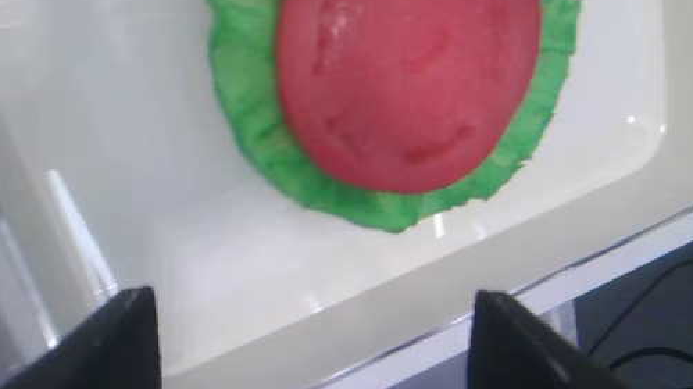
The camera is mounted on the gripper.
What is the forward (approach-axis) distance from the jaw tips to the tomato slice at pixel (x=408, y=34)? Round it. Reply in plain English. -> To be level with the tomato slice at pixel (x=408, y=34), the gripper must still advance 8 cm.
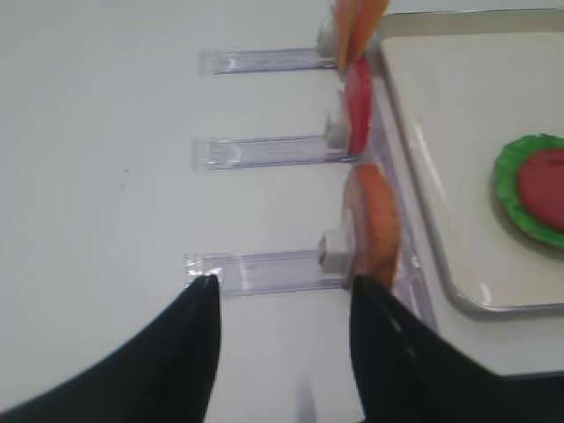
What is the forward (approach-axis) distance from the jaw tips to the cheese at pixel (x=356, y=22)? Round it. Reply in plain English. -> To be level with the cheese at pixel (x=356, y=22), the gripper must still advance 36 cm.
